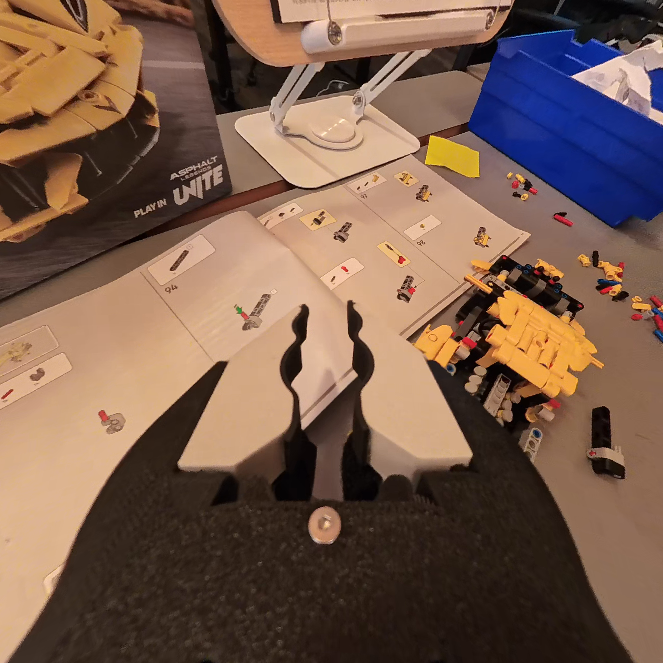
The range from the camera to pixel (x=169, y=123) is 22 centimetres.
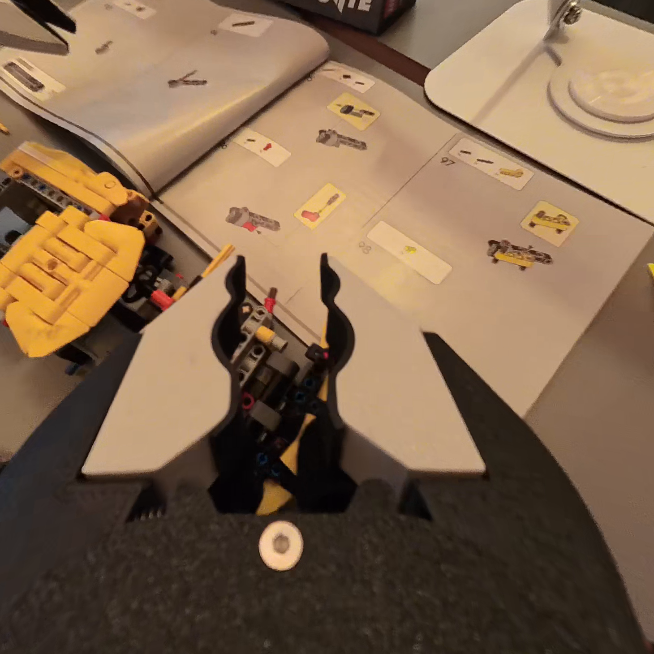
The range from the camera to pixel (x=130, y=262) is 15 centimetres.
